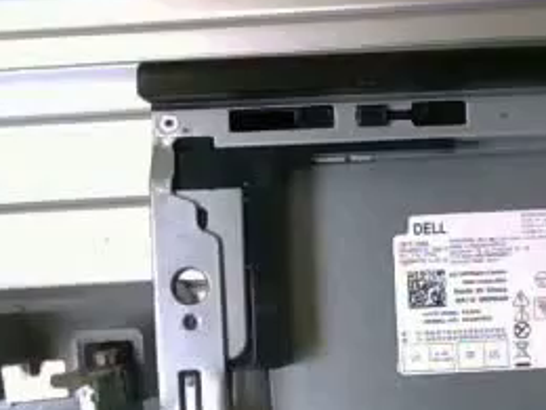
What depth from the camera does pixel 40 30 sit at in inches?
16.27

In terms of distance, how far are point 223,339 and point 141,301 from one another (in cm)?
18.4

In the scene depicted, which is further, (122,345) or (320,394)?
(122,345)

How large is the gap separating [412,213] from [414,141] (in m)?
0.019

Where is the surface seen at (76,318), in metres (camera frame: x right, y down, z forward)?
(-0.087, 0.052, 0.391)

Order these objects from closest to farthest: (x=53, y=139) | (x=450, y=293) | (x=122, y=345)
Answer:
1. (x=450, y=293)
2. (x=122, y=345)
3. (x=53, y=139)

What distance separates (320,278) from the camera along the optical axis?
8.74 inches

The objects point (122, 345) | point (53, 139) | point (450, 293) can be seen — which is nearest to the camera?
point (450, 293)

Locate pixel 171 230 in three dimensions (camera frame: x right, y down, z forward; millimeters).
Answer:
(-25, 7, 215)

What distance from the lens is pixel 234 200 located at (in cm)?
21.5

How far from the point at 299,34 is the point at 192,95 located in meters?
0.180

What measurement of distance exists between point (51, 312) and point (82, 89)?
0.102 metres

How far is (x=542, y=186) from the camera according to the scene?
8.46 inches

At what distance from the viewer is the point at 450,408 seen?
21.2cm

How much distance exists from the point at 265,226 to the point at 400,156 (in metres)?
0.040

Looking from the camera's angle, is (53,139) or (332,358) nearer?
(332,358)

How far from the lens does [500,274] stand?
21.4 cm

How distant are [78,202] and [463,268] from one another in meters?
0.231

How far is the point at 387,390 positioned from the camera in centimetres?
21.6

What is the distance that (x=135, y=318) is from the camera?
1.271 feet

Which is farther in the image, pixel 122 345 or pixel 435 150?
pixel 122 345

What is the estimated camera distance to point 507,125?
0.685ft

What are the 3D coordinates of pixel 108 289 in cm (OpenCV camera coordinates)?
(-7.3, 3.9, 39.2)
